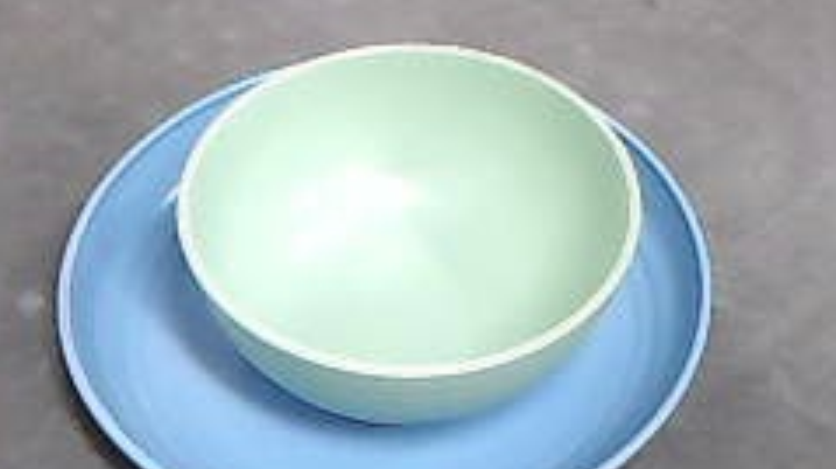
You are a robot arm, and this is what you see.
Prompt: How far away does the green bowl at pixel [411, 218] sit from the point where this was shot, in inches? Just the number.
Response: 20.7

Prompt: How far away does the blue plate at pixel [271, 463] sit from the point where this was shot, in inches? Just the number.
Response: 18.1

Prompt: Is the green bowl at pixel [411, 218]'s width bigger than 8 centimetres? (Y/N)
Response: Y

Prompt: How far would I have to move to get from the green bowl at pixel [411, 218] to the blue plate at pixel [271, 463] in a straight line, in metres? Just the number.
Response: 0.100

